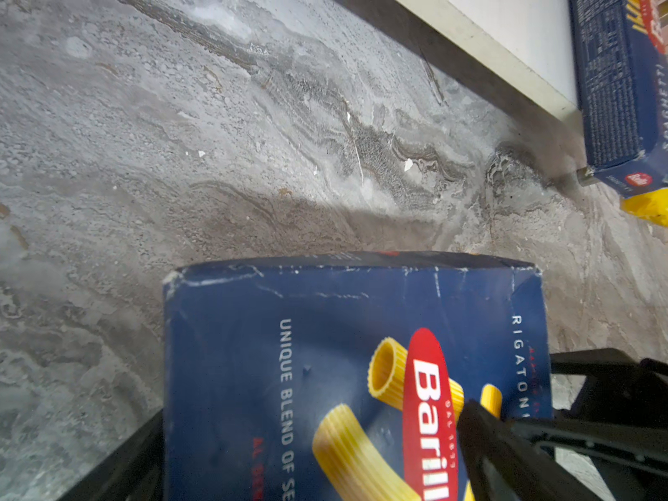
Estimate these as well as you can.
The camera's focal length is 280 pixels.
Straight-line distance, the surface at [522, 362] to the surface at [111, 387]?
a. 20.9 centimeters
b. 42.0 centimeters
a
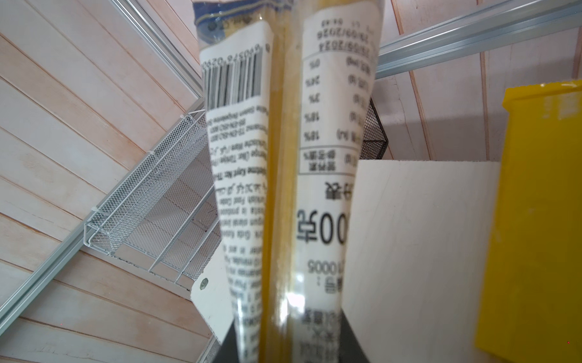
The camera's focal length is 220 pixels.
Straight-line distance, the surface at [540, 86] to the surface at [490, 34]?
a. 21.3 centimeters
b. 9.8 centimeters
b
